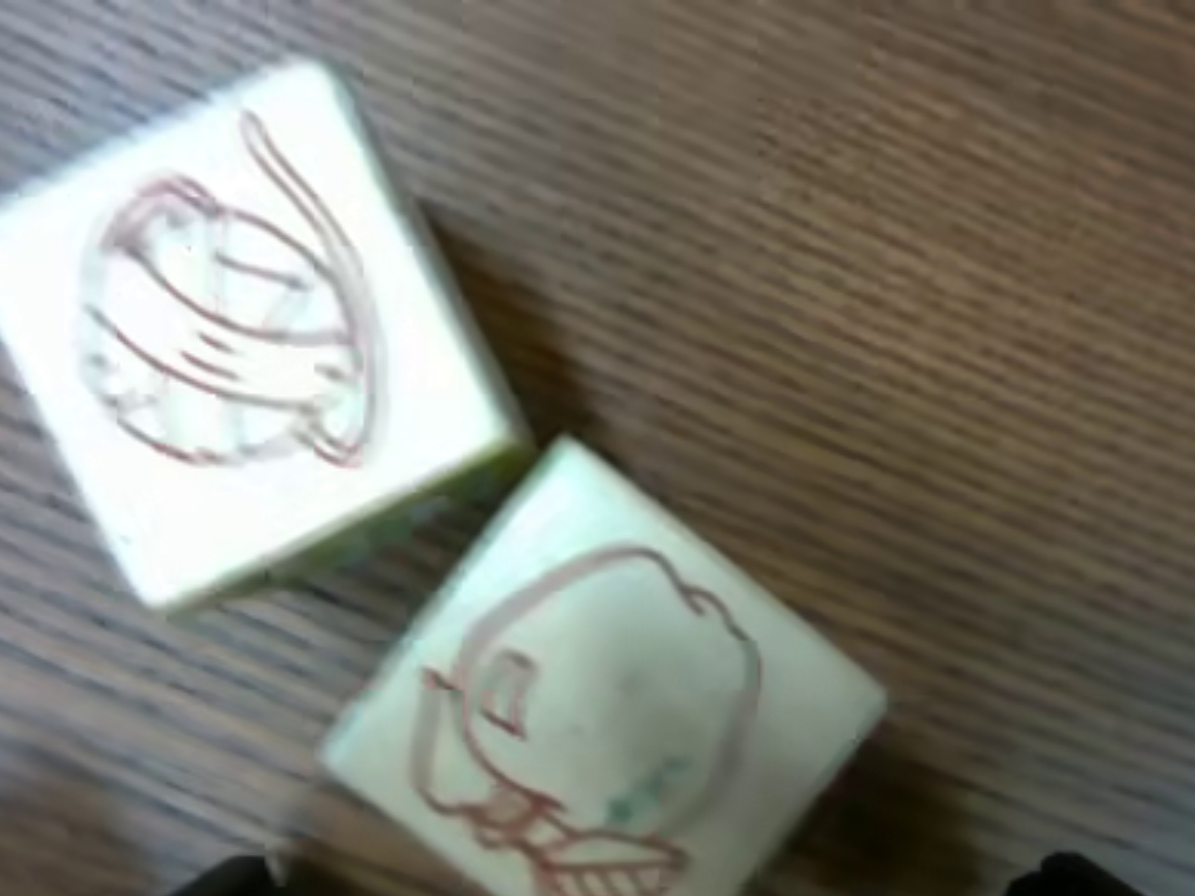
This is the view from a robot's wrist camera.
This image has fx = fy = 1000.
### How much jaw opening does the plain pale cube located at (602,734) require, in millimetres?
30 millimetres

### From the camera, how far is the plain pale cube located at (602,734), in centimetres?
7.2 centimetres

